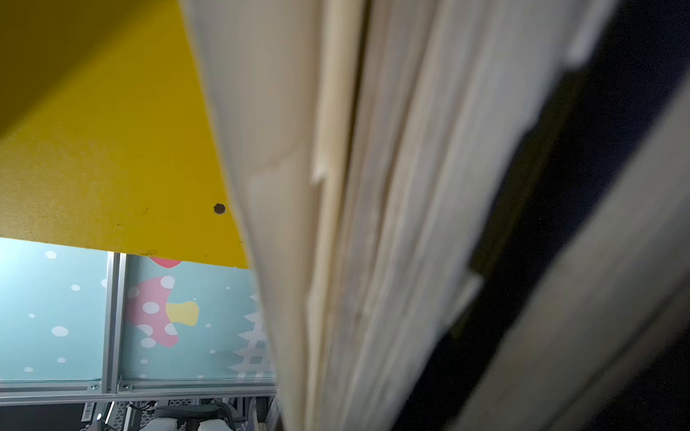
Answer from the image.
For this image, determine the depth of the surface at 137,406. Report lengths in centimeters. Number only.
65.8
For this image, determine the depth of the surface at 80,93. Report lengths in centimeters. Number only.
11.2
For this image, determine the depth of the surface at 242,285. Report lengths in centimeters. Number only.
63.2
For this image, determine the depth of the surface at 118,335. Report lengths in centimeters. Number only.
56.5
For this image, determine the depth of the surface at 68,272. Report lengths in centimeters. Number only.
50.2
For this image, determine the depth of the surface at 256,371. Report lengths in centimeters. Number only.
77.5
